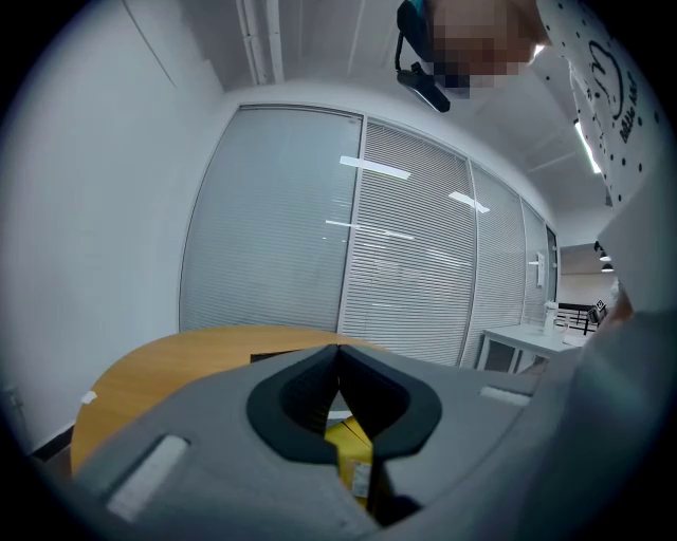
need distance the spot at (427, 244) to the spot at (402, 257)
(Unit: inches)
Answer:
Approximately 9.4 in.
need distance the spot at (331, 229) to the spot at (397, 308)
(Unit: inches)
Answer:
Approximately 26.2 in.
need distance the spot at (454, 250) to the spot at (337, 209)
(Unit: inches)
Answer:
Approximately 37.6 in.
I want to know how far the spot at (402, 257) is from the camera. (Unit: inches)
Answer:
Approximately 40.3 in.
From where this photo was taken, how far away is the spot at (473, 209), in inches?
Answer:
Approximately 45.2 in.
